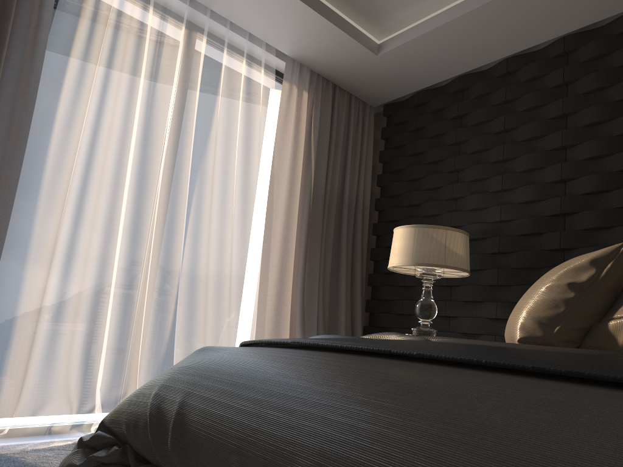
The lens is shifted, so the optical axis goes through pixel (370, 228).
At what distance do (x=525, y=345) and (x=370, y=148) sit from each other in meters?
3.10

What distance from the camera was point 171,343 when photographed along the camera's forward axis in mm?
2947

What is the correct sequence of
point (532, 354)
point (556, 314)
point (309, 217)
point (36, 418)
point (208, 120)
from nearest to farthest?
point (532, 354) < point (556, 314) < point (36, 418) < point (208, 120) < point (309, 217)

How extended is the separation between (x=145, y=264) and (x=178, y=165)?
24.1 inches

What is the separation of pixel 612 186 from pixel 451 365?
7.21 ft

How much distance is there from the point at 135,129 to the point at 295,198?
1.15 meters

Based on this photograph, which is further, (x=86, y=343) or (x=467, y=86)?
(x=467, y=86)

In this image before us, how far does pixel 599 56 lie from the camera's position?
9.95 feet

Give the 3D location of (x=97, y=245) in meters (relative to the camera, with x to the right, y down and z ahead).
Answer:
(-1.39, 0.09, 2.73)

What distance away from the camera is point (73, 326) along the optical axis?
2613mm

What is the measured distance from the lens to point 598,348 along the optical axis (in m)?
1.67

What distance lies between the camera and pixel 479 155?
3.57m

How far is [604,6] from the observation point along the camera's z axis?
2.92 m

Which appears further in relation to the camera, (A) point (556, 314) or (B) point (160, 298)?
(B) point (160, 298)

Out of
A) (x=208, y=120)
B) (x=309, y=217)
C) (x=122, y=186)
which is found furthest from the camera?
(x=309, y=217)

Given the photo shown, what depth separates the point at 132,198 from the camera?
2.92m

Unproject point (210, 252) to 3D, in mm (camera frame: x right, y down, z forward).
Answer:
(-970, 149, 3253)

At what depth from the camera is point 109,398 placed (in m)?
2.75

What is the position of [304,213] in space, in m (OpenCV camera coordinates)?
(-0.46, -0.10, 3.72)

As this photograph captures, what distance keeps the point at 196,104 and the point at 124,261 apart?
100 centimetres

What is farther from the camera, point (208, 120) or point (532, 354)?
point (208, 120)

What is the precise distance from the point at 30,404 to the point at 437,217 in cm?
256

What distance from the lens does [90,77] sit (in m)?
2.70
